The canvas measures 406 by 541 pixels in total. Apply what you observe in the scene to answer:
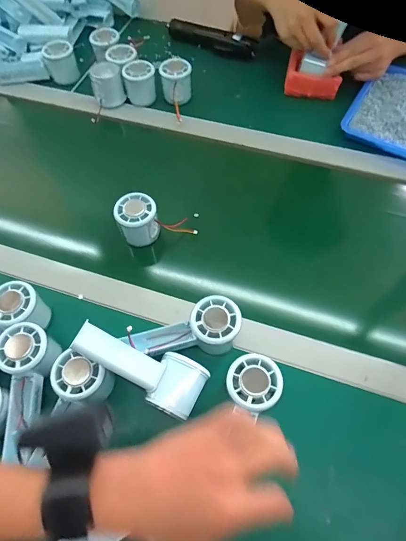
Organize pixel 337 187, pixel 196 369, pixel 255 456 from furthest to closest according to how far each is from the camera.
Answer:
pixel 337 187 → pixel 196 369 → pixel 255 456

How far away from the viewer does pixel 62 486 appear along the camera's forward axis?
0.255 m

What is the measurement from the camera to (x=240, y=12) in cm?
138.5

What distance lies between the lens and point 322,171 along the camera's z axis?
1068 millimetres

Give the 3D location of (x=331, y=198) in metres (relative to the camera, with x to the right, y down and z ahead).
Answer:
(0.381, -0.212, 1.064)

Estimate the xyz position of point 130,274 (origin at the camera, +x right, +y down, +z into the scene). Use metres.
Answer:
(-0.398, 0.024, 1.969)

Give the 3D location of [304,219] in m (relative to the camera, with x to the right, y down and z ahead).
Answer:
(0.323, -0.161, 1.146)

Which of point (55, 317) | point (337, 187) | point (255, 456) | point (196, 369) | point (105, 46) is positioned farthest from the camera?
point (337, 187)

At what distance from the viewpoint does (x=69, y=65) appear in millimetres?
715

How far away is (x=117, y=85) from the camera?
66.1 cm

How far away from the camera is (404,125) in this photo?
2.027 ft

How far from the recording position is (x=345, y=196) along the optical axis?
102.9 cm

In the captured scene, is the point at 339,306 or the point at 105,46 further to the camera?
the point at 339,306

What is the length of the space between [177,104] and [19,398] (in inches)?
21.00

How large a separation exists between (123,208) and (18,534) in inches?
14.44

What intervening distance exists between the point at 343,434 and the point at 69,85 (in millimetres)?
771

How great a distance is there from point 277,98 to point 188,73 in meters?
0.187

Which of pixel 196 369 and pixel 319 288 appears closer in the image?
pixel 196 369

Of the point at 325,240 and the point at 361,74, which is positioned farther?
the point at 325,240

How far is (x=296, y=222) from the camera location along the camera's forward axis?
3.836 ft

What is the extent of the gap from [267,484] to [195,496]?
55mm

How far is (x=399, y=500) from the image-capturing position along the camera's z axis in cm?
36.8

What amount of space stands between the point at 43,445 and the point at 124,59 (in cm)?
65.5
